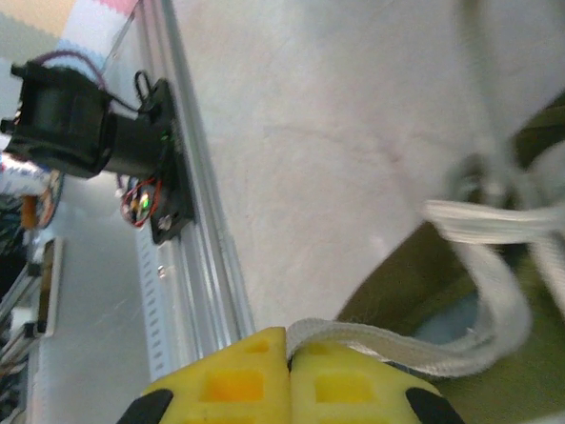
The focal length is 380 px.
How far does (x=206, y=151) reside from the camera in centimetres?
36.7

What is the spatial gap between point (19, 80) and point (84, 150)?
0.073m

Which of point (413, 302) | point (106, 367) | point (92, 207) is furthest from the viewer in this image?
point (92, 207)

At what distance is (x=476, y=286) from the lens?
5.43 inches

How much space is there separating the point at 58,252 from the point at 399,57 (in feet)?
2.081

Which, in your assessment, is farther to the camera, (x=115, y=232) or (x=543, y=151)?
(x=115, y=232)

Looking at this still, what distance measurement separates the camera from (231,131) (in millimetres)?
340

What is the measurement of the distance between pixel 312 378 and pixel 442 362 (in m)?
0.084

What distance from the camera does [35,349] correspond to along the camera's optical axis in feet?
2.228

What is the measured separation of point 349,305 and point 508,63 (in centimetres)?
14.1

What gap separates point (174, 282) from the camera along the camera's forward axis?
1.203 ft

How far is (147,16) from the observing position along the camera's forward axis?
542 mm

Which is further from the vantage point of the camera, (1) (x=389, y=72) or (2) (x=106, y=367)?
(2) (x=106, y=367)

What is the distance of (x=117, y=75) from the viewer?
58.9 centimetres

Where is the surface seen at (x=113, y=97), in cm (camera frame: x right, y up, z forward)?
(-16.5, 11.2, 36.3)

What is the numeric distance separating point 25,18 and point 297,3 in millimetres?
479

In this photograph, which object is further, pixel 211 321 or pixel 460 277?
pixel 211 321

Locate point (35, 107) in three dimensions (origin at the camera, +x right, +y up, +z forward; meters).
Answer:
(-0.202, 0.086, 0.303)

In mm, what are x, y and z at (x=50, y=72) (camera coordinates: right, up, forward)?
(-195, 117, 312)

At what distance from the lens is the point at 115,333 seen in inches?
17.62

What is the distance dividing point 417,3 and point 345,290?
178mm

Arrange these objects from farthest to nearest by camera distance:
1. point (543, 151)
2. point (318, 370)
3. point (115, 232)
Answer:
point (115, 232)
point (543, 151)
point (318, 370)

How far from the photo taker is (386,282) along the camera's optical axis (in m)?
0.165
